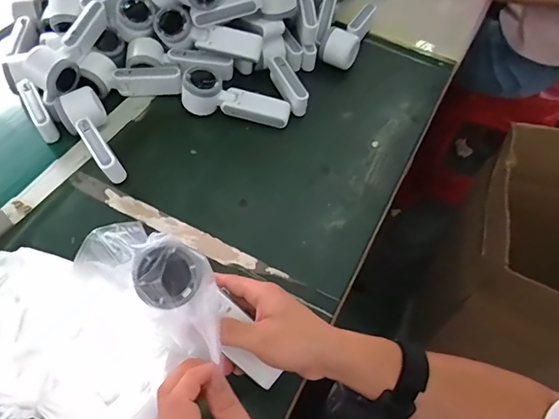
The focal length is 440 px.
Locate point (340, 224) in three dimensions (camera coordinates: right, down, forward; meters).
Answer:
(0.082, 0.019, 0.587)

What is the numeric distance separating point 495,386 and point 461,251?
1.182m

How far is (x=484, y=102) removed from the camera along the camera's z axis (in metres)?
1.154

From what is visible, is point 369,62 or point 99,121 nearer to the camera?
point 99,121

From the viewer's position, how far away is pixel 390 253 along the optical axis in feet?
5.213

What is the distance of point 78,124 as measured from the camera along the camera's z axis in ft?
1.992

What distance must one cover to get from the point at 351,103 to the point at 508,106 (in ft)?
1.976

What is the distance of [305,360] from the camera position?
378 millimetres

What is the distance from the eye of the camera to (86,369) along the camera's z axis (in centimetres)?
40.9

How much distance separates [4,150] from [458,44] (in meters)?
0.808

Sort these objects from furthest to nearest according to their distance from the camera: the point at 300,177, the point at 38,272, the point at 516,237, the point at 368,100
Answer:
the point at 516,237, the point at 368,100, the point at 300,177, the point at 38,272

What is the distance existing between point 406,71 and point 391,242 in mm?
894

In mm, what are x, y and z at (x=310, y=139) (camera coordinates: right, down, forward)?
(49, -109, 678)

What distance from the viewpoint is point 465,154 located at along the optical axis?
5.504ft

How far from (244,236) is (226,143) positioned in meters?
0.166

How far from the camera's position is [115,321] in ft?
1.393

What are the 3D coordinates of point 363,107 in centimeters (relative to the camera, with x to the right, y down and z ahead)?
(14.0, -16.9, 73.1)

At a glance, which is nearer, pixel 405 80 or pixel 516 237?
pixel 405 80

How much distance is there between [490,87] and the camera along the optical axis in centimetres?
109.6

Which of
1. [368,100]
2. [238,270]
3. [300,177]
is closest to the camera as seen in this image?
[238,270]

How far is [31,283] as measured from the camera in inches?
18.12

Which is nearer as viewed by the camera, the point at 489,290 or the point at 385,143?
the point at 385,143

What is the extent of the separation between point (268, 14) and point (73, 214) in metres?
0.424
